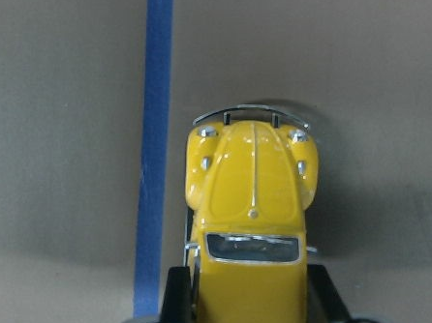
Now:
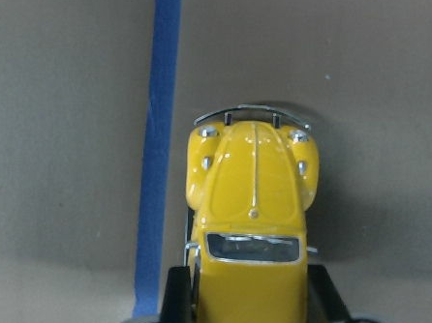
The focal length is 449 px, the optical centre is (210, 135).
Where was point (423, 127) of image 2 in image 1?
[414, 185]
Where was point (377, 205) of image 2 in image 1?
[369, 263]
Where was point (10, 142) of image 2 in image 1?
[4, 212]
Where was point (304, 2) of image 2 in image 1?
[293, 66]
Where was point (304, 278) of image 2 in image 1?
on the gripper
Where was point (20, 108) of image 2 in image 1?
[14, 179]
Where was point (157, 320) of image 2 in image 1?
on the gripper
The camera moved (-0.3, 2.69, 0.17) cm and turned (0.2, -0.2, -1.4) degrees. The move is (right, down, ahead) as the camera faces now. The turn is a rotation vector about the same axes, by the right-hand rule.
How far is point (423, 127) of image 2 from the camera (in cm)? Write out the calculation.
Same point in image 1: (414, 185)
Lens distortion: small
Corrected for the turn = (414, 185) rotated by (-0.2, 0.2, 1.4) degrees = (415, 192)
Parallax in y = 192 - 127 = 65 px
Pixels from centre = 192 - 135 = 57 px
Depth = (focal length * move down - pixels from centre * move ahead) / parallax = (449 * 2.69 - 57 * 0.17) / 65 = (1207.81 - 9.69) / 65 = 1198.12 / 65 = 18.4 cm
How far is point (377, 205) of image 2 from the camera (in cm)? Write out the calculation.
Same point in image 1: (369, 263)
Lens distortion: small
Corrected for the turn = (369, 263) rotated by (-0.2, 0.2, 1.4) degrees = (368, 269)
Parallax in y = 269 - 205 = 64 px
Pixels from centre = 269 - 135 = 134 px
Depth = (focal length * move down - pixels from centre * move ahead) / parallax = (449 * 2.69 - 134 * 0.17) / 64 = (1207.81 - 22.78) / 64 = 1185.03 / 64 = 18.5 cm
